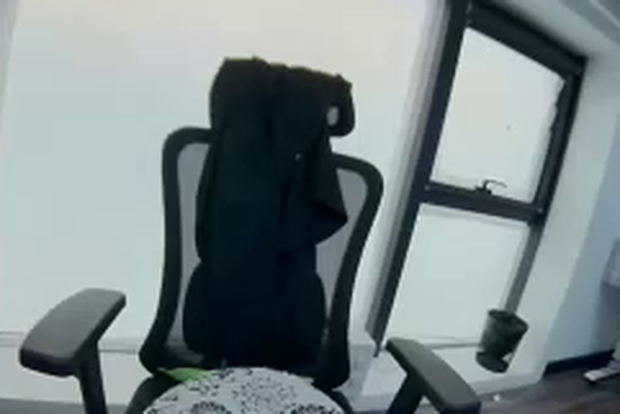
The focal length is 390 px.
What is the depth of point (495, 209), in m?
1.80
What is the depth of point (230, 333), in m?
0.82
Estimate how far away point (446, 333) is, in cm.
196.5
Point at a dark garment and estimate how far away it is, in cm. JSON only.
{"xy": [268, 194], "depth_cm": 85.0}
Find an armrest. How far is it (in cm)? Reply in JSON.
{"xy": [436, 381], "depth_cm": 58.3}
